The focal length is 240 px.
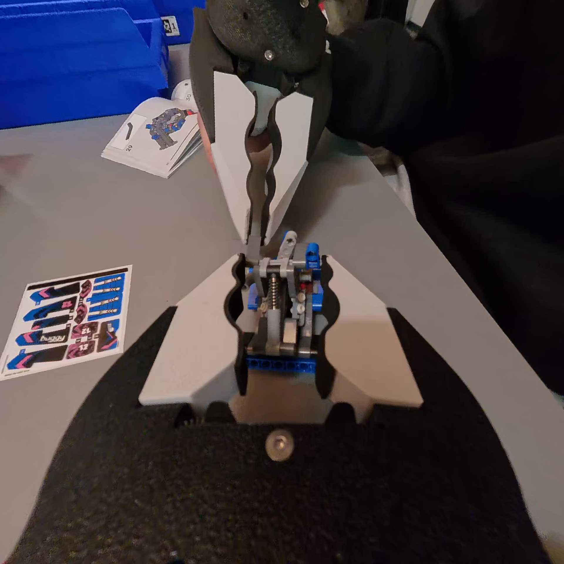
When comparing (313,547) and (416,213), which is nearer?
(313,547)

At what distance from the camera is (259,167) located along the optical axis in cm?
26.4

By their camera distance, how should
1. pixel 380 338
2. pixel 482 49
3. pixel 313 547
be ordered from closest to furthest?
pixel 313 547 → pixel 380 338 → pixel 482 49

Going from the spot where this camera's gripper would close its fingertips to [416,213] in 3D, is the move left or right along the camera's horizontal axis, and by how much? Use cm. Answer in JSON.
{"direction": "right", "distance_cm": 16.6}

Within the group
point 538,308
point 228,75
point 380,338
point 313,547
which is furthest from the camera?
point 538,308

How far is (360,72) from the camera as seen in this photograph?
238 mm

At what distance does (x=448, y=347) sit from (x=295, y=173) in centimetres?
16.5

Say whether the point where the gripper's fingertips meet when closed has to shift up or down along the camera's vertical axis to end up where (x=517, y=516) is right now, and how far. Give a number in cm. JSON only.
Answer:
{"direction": "down", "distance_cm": 5.8}

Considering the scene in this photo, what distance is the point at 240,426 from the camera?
5.3cm

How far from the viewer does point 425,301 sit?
190 mm

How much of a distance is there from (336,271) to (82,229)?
254mm

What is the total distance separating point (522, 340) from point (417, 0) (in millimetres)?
3604

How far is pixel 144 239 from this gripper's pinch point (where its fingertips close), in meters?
0.151

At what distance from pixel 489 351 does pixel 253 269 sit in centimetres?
17.8

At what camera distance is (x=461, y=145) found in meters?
0.260

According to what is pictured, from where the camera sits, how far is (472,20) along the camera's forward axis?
223mm

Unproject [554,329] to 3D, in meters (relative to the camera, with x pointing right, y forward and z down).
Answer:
(0.211, 0.184, 0.037)

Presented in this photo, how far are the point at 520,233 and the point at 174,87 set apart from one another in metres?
0.504

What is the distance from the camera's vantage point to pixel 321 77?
0.158 meters

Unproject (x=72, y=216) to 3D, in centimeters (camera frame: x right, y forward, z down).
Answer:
(-21.3, 24.0, -6.6)

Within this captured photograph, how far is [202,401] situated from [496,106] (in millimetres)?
341

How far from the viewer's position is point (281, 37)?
0.145 metres

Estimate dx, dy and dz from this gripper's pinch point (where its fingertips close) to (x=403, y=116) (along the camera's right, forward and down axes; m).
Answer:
(0.133, 0.107, -0.167)

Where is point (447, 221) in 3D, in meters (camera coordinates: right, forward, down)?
(0.173, 0.247, -0.064)

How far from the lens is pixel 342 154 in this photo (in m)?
0.293

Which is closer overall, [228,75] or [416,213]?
[228,75]

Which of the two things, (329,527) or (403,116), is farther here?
(403,116)
